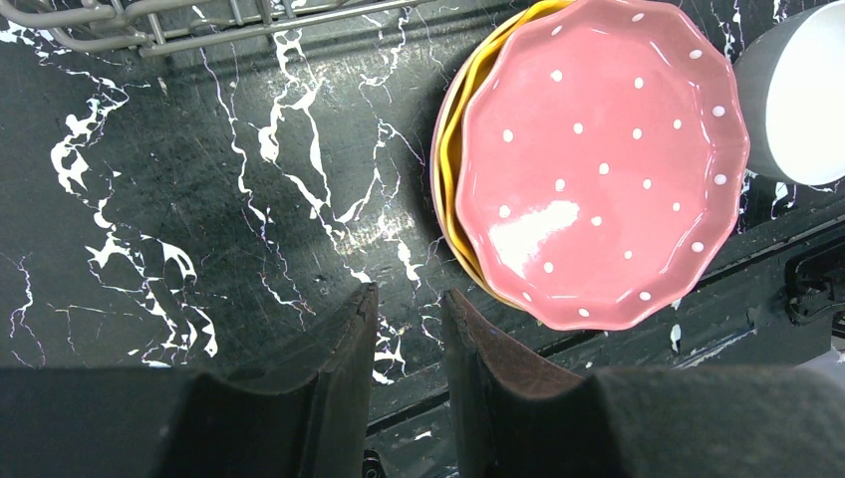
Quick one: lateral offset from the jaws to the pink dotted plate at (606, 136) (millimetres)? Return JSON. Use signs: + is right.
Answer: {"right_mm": 120}
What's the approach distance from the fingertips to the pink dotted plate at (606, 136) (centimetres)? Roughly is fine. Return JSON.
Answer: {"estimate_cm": 14}
